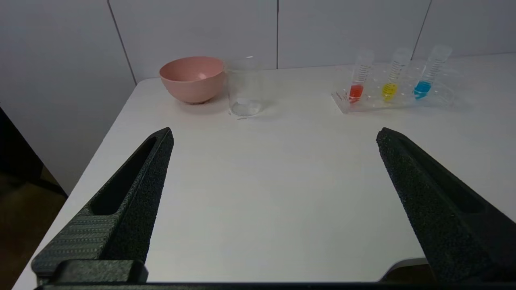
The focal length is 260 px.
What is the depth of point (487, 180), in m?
0.383
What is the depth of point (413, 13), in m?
0.670
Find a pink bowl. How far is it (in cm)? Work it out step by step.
Pixel: (190, 85)
Edges: (164, 85), (225, 74)
Size in the image = √((225 − 164)² + (85 − 74)²) = 62 px
Actual size ≈ 13.0 cm
Distance = focal length × actual size ÷ size in the image = 260 × 13.0 ÷ 62 = 54.5 cm
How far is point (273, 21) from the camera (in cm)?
66.0
